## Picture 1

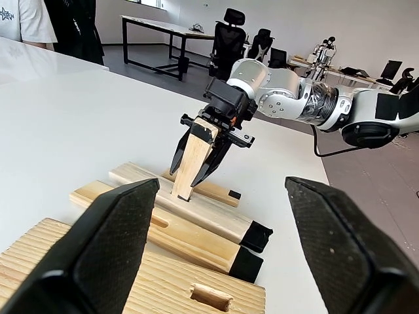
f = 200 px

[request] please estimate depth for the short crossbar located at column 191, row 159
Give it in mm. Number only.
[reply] 241
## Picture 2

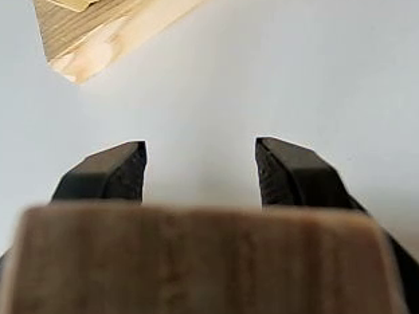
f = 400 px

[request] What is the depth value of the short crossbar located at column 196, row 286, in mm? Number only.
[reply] 53
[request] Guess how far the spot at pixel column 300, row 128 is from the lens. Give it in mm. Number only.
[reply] 186
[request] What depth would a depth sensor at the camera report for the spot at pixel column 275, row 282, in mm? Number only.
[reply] 53
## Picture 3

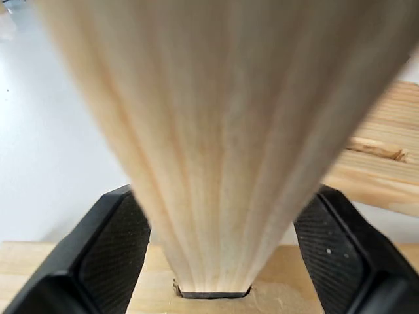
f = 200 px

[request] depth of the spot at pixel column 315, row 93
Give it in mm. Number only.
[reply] 39
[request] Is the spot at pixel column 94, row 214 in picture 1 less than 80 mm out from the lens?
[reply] yes
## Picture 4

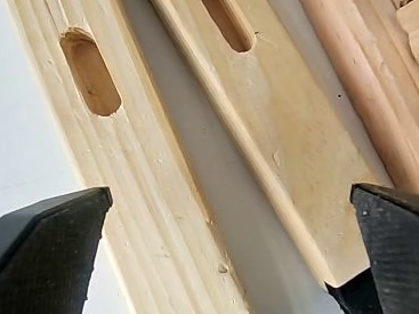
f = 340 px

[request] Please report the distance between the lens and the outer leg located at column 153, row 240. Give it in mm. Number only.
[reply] 120
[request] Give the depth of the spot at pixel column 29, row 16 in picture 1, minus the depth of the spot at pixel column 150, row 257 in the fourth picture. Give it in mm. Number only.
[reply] 689
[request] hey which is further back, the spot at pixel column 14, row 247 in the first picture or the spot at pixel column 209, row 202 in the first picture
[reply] spot at pixel column 209, row 202 in the first picture
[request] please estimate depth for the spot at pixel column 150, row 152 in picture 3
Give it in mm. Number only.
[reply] 41
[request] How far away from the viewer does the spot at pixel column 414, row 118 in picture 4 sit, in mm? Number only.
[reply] 126
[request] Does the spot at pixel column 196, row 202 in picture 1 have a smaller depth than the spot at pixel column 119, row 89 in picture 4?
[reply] no
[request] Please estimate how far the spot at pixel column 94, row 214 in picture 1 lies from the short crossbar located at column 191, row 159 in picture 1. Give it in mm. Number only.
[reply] 181
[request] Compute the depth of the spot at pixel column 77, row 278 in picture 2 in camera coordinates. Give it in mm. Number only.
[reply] 53
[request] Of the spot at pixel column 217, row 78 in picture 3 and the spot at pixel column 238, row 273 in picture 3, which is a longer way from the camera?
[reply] spot at pixel column 238, row 273 in picture 3
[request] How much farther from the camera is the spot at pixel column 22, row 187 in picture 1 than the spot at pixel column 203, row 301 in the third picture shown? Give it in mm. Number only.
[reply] 173
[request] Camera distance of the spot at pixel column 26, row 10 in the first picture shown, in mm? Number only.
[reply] 798
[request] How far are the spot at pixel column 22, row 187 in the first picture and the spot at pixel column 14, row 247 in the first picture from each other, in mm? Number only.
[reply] 120
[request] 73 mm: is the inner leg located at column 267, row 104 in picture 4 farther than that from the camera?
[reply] yes
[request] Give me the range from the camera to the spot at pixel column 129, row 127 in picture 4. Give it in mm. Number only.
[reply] 126
